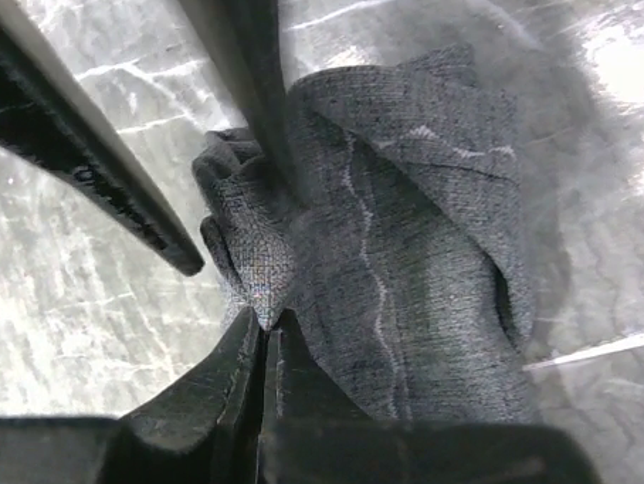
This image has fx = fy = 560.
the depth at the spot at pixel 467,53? I'd say 160 millimetres.
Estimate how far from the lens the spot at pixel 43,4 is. About 271 millimetres.
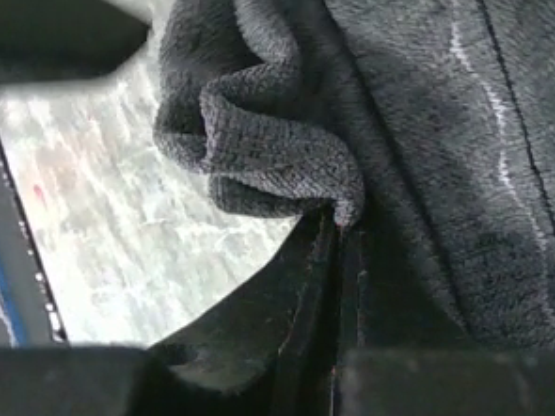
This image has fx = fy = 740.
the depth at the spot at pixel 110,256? I'd say 306 millimetres.
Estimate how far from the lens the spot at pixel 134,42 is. About 91 millimetres.
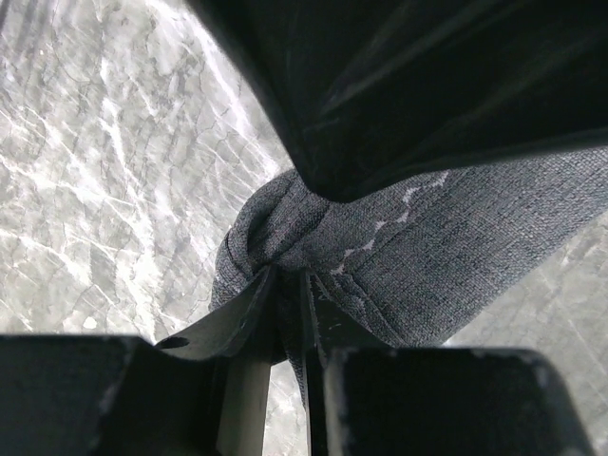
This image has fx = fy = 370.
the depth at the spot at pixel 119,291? I'd say 178 millimetres.
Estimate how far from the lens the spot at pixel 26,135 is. About 165 millimetres.
